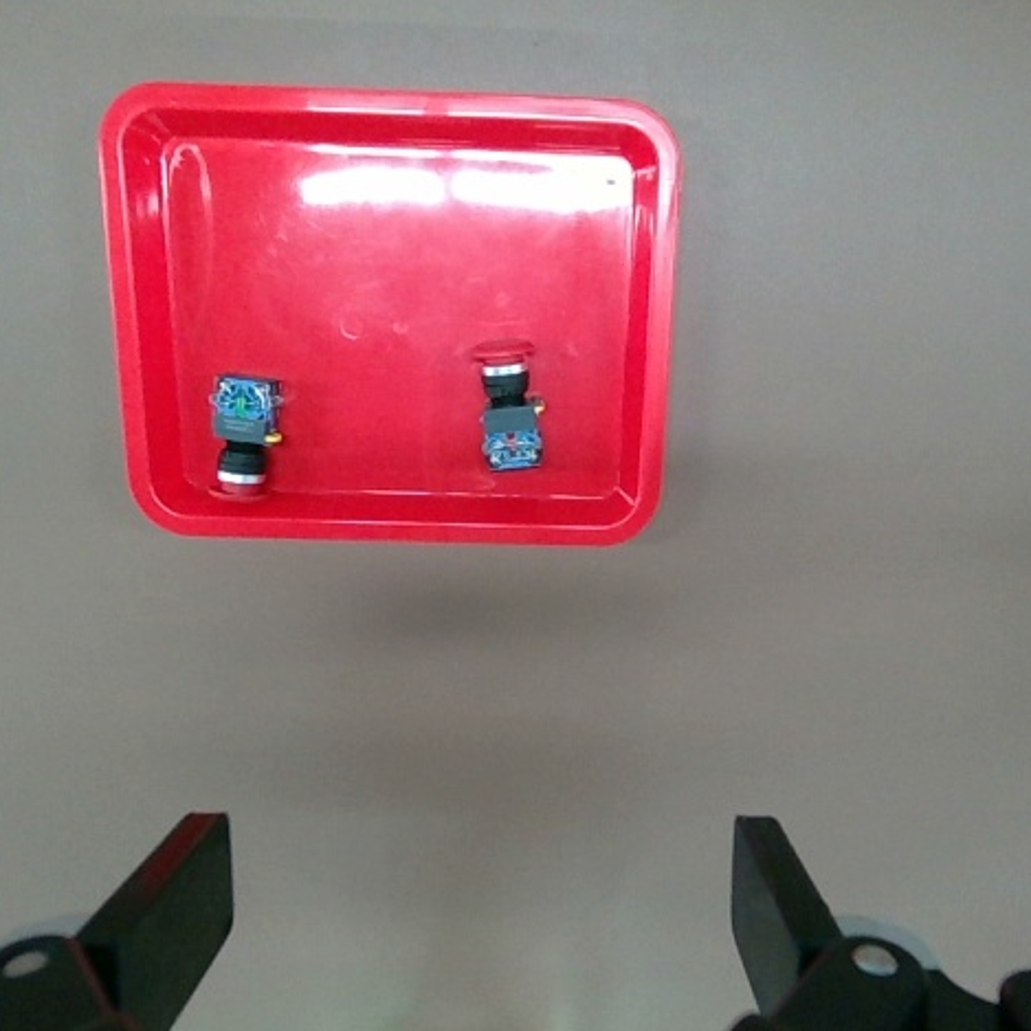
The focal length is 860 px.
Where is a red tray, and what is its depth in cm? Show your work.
Pixel: (328, 240)
Edge pixels: (115, 308), (669, 320)
Size in pixels = sqrt((669 - 115)^2 + (320 - 308)^2) = 554 px
Real size ≈ 33.0 cm
Depth = focal length * real size / size in pixels = 860 * 33.0 / 554 = 51.2 cm
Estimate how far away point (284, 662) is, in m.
0.589
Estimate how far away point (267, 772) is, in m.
0.610
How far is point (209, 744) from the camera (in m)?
0.603
